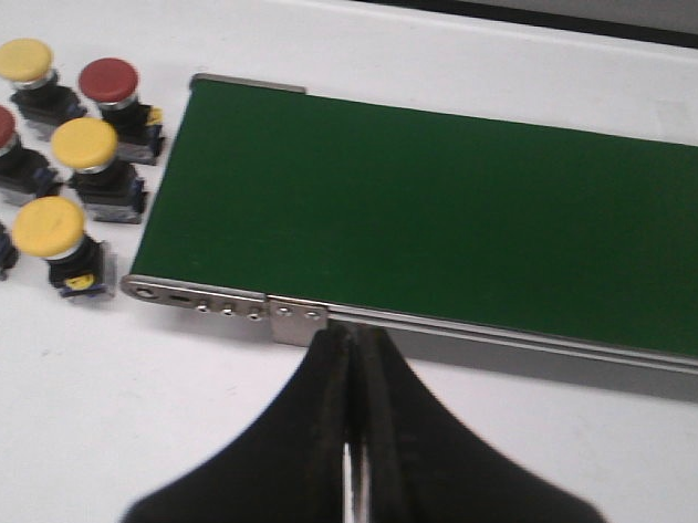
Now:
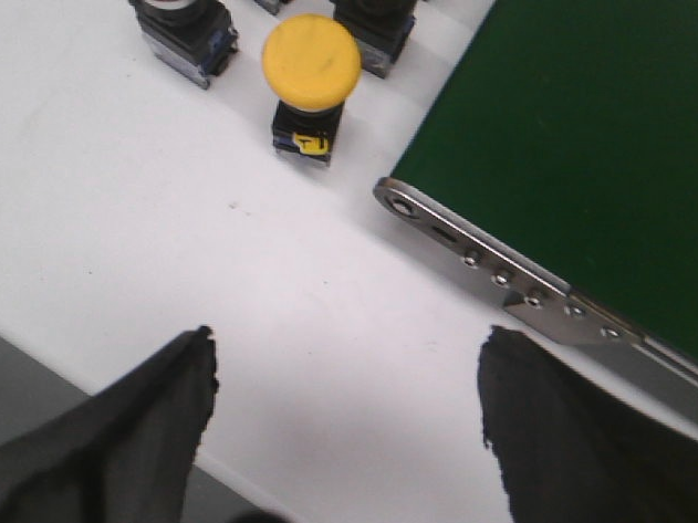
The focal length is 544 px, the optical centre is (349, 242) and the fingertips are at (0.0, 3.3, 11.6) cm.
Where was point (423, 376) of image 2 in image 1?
[231, 415]
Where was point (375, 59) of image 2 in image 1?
[125, 213]
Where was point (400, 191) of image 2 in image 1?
[136, 281]
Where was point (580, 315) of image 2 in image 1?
[288, 312]
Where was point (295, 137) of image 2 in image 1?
[68, 281]
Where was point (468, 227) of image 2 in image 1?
[184, 284]
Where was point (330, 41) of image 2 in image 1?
[55, 209]
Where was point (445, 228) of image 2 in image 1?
[176, 293]
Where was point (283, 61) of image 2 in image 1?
[26, 233]
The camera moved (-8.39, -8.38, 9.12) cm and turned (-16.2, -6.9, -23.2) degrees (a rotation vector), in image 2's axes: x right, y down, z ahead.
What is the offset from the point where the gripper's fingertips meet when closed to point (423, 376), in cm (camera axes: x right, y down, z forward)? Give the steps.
Match in image 1: (231, 415)
Lens distortion: small
Corrected for the turn = (231, 415) rotated by (16.2, 6.9, 23.2) degrees = (275, 214)
Parallax in y = 214 - 376 = -162 px
Pixels from centre = 214 - 242 = -28 px
Depth = (focal length * move down - pixels from centre * move ahead) / parallax = (544 * (-8.38) - (-28) * 9.12) / (-162) = (-4558.72 - (-255.36)) / (-162) = -4303.36 / (-162) = 26.6 cm
Right of the camera = (x - centre x) * depth / focal length = (423 - 349) * 26.6 / 544 = 3.6 cm
Down from the camera = (y - centre y) * depth / focal length = (376 - 242) * 26.6 / 544 = 6.6 cm
Offset = (right, down, depth) - fingertips = (3.6, 6.6, 26.6) - (0.0, 3.3, 11.6) = (3.6, 3.3, 15.0) cm
If I closed now, would that point be between the fingertips? no
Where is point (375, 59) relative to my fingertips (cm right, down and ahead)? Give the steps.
Match in image 1: (125, 213)
Lens distortion: small
Corrected for the turn = (125, 213) rotated by (16.2, 6.9, 23.2) degrees = (245, -18)
Parallax in x = 245 - 375 = -130 px
Pixels from centre = 245 - 349 = -104 px
Depth = (focal length * move right - pixels from centre * move ahead) / parallax = (544 * (-8.39) - (-104) * 9.12) / (-130) = (-4564.16 - (-948.48)) / (-130) = -3615.68 / (-130) = 27.8 cm
Right of the camera = (x - centre x) * depth / focal length = (375 - 349) * 27.8 / 544 = 1.3 cm
Down from the camera = (y - centre y) * depth / focal length = (59 - 242) * 27.8 / 544 = -9.4 cm
Offset = (right, down, depth) - fingertips = (1.3, -9.4, 27.8) - (0.0, 3.3, 11.6) = (1.3, -12.7, 16.2) cm
If I closed now, would that point be between the fingertips? no
